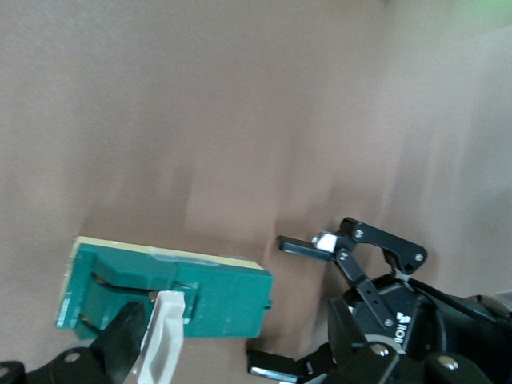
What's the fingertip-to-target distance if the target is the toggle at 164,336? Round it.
5 cm.
